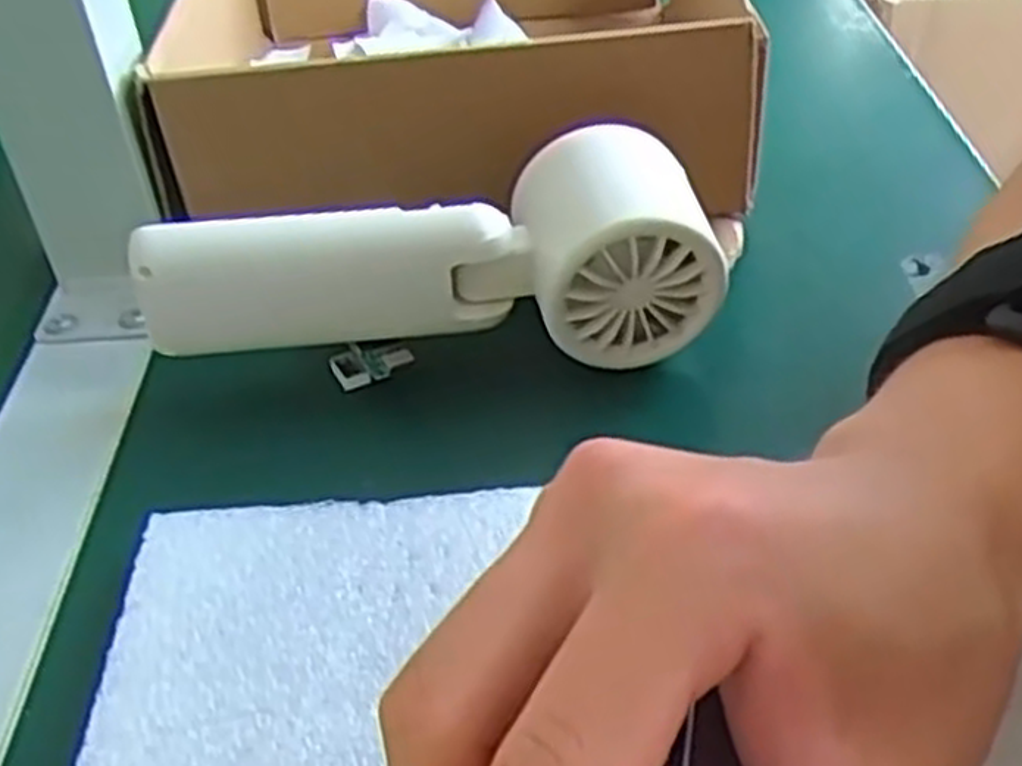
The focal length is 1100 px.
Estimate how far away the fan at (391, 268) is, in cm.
33.1
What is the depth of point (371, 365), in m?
0.327
